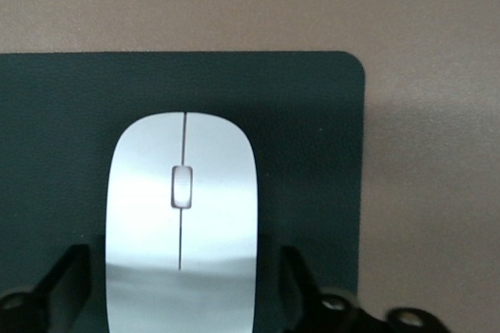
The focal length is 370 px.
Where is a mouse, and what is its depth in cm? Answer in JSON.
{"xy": [182, 208], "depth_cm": 14.0}
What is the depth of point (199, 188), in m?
0.140
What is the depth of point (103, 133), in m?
0.157
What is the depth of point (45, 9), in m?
0.155
